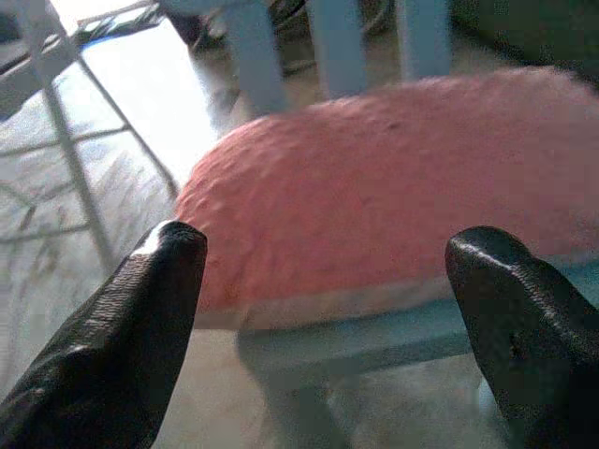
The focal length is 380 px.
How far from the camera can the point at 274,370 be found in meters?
0.282

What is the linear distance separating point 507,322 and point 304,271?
0.634ft

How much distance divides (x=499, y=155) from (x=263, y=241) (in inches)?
7.44

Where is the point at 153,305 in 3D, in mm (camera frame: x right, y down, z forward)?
(-27, 14, 68)

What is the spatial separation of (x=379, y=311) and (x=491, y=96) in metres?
0.217

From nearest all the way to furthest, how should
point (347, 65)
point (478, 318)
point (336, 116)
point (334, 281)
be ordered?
1. point (478, 318)
2. point (334, 281)
3. point (336, 116)
4. point (347, 65)

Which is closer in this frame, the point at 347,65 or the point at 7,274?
the point at 347,65

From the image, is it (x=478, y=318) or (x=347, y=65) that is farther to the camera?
(x=347, y=65)

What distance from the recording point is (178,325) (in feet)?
0.266

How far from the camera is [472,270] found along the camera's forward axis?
89mm

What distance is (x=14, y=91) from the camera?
525 mm

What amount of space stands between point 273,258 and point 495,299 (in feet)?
0.651

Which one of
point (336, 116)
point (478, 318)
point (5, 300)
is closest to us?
point (478, 318)

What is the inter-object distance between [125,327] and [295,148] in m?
0.267

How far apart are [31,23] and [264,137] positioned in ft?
1.573

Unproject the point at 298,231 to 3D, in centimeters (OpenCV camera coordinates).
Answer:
(-0.4, 0.5, 27.2)

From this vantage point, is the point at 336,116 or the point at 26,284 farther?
the point at 26,284

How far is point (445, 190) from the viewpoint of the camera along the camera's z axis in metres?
0.274

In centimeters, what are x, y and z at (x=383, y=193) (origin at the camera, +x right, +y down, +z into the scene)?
(5.8, -2.3, 27.8)

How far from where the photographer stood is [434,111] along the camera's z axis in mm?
324

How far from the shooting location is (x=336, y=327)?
0.279 m

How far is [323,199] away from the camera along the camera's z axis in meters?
0.281

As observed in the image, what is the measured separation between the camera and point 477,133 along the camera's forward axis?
0.304m
